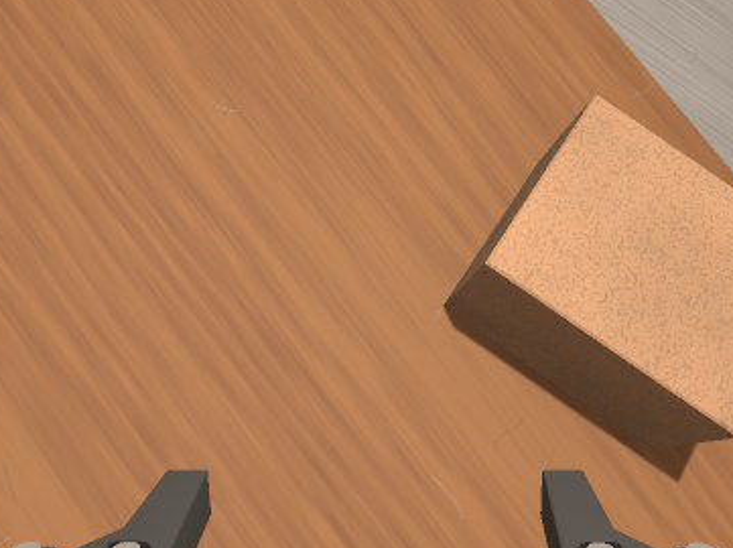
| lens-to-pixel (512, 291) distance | 10.4 inches |
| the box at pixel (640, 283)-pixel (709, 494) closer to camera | the box at pixel (640, 283) |
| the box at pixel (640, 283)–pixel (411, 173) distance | 4.2 inches |
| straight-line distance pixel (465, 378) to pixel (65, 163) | 6.6 inches |
